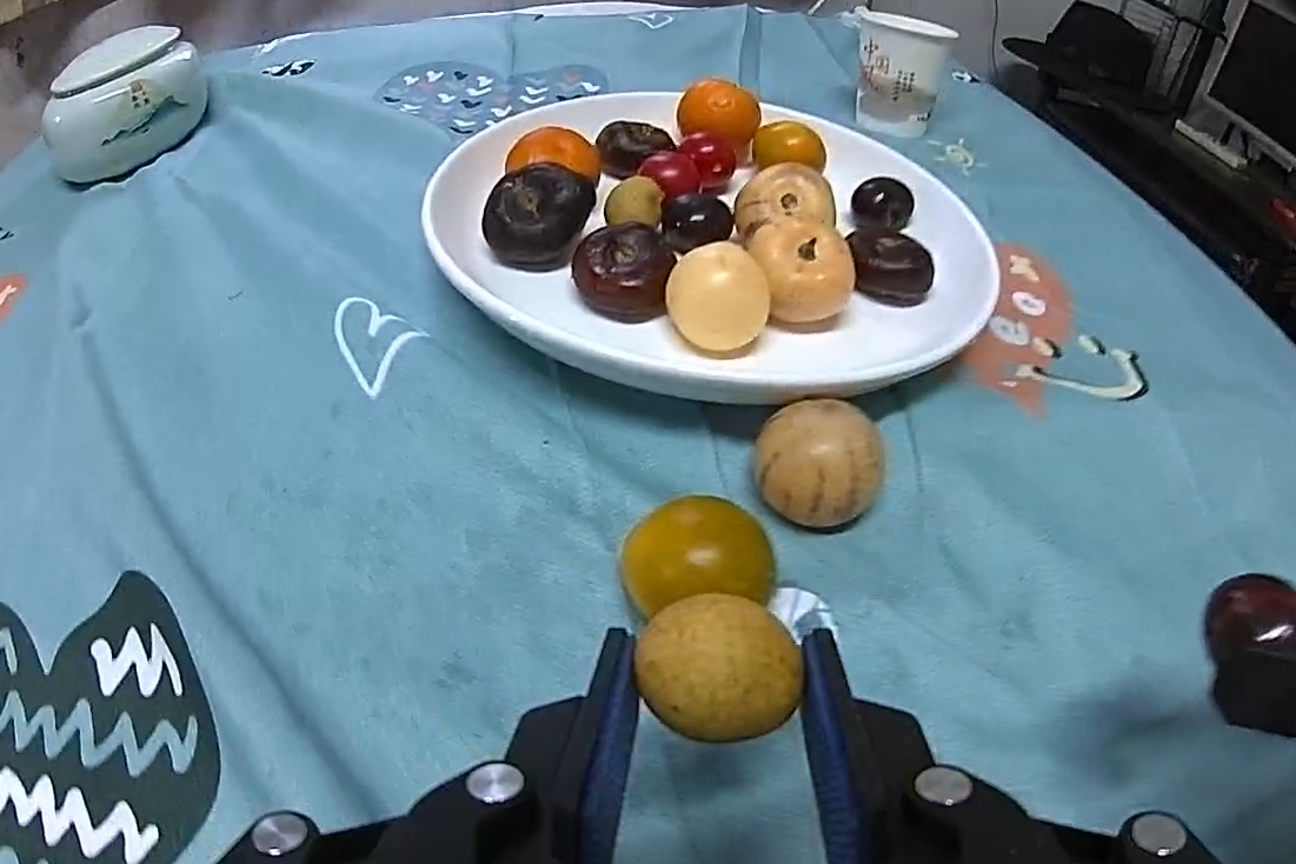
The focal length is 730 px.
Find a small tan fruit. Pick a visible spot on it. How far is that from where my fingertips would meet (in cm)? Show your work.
Where the fingertips would meet: at (713, 651), depth ≈ 13.1 cm
Small tan fruit: at (718, 670), depth ≈ 10.7 cm
Forward = object depth - fingertip depth = 10.7 - 13.1 = -2.4 cm
Right of the fingertips ≈ 0.1 cm
Down from the fingertips ≈ -0.3 cm
Distance = √(forward² + right² + down²) = √((-2.4)² + 0.1² + (-0.3)²) = 2.4 cm
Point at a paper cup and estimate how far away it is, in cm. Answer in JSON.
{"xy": [902, 53], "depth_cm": 41.9}
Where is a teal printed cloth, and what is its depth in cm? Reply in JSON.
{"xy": [183, 520], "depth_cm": 19.0}
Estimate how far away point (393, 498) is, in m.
0.212
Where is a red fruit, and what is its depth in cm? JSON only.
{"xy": [672, 170], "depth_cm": 32.0}
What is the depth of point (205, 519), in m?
0.193
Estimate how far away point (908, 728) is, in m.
0.094
